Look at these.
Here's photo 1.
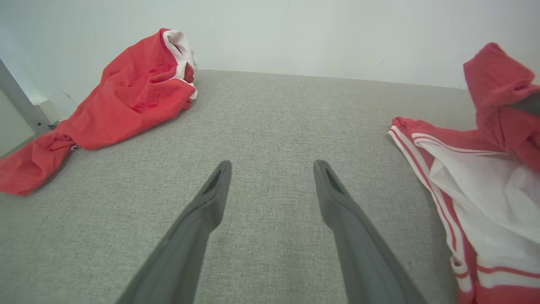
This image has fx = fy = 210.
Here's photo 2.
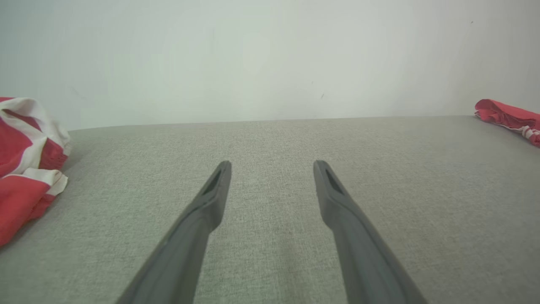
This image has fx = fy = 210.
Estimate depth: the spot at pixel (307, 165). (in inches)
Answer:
9.5 inches
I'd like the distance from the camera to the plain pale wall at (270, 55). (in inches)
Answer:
18.7 inches
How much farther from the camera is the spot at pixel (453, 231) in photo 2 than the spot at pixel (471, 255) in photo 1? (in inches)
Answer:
1.4 inches
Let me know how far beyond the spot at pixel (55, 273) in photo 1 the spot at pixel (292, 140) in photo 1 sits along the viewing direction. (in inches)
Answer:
3.6 inches
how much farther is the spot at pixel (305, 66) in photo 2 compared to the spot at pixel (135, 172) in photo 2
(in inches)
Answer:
10.7 inches
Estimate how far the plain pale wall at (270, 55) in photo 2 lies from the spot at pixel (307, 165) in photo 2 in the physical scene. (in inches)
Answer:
13.6 inches
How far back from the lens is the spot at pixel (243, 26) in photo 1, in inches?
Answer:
21.4 inches
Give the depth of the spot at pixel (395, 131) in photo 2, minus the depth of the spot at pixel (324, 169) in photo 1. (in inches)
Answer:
9.0 inches
